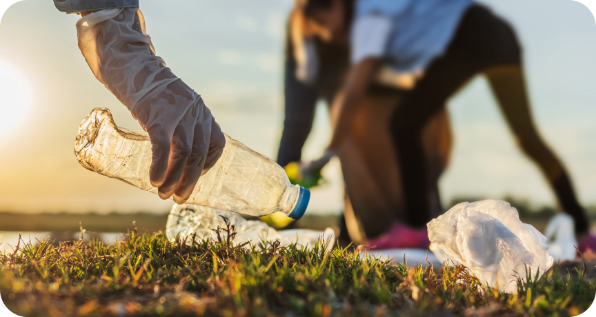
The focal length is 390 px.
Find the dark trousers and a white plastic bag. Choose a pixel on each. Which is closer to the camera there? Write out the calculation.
Dark trousers: at (508, 89), depth ≈ 122.0 cm
White plastic bag: at (492, 242), depth ≈ 42.5 cm
Compare the depths: 42.5 < 122.0
Answer: white plastic bag
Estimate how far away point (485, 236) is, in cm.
42.5
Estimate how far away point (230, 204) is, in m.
0.554
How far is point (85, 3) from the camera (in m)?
0.474
